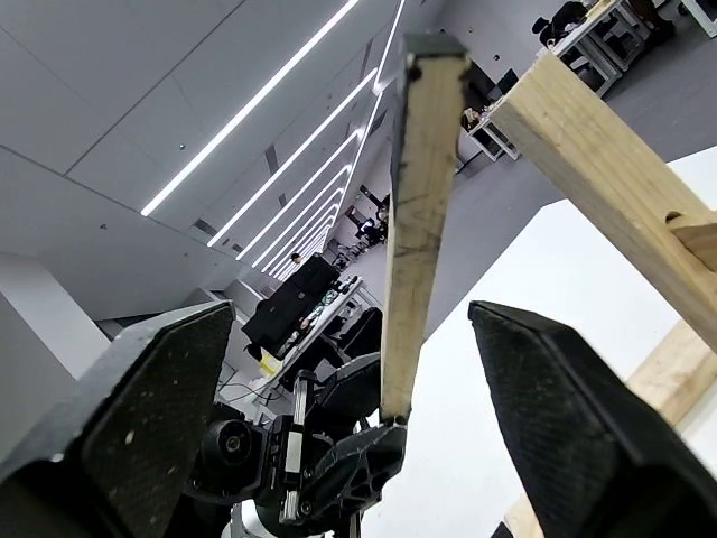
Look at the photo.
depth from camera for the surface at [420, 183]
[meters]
0.06
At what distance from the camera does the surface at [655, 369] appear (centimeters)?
25
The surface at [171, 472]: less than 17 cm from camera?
yes
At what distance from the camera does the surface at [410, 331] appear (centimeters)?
10
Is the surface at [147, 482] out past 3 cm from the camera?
yes
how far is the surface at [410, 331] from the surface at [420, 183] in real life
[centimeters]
4
